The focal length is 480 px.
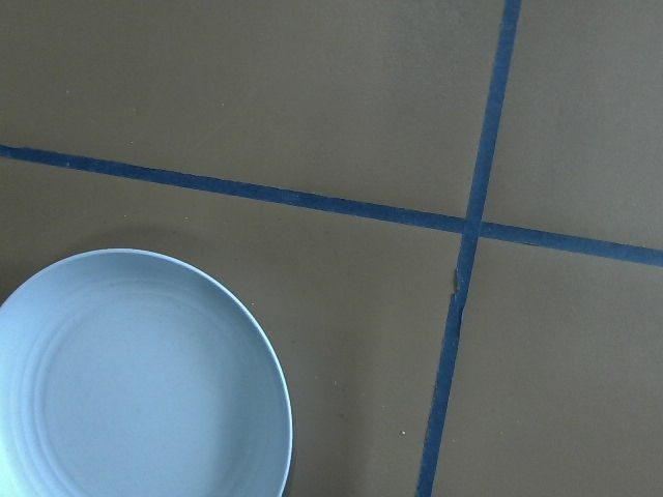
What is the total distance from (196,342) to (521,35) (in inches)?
11.59

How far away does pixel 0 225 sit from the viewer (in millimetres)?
352

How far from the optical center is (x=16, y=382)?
328mm

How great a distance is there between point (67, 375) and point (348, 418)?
198mm

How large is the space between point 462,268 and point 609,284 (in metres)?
0.091

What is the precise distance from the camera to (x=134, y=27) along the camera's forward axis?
1.109ft

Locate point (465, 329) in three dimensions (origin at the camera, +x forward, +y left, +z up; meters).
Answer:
(0.312, -0.086, -0.054)

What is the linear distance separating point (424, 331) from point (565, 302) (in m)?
0.090

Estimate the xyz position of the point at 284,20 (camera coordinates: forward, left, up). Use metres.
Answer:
(0.325, 0.033, 0.154)

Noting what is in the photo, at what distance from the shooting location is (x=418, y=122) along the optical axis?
314mm

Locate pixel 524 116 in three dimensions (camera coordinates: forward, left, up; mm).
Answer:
(306, -123, 84)

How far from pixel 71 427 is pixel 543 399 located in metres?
0.320

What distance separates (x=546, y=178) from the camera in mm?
305

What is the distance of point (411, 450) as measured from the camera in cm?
31.7

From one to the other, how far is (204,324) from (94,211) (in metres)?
0.116

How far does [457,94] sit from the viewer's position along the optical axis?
0.311 meters

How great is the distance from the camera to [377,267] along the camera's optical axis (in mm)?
318

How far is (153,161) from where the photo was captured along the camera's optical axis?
0.337 meters

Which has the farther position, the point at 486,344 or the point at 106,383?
the point at 106,383

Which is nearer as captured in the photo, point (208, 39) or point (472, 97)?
point (472, 97)
